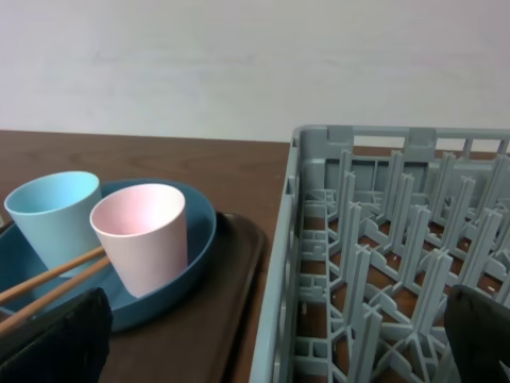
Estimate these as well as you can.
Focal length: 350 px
For someone standing across from the camera and looking straight back at it, is the light blue cup at (52,234) to the right or left of the pinkish-white cup at (137,218)? Return JSON.
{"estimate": "right"}

Could the gripper sweep through the whole left half of the photo and hit the part of the light blue bowl at (12,264)? Return JSON.
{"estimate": "yes"}

If a hand at the photo's centre retreats from the pinkish-white cup at (137,218), does it go left or right? Return JSON.
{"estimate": "right"}

If the image were rotated by two quarter turns, would the light blue cup at (52,234) sit on the right or left? Return JSON.
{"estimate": "right"}

Would it be wrong to say the part of the brown tray at (174,350) is in the left half of the picture? Return JSON.
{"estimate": "no"}

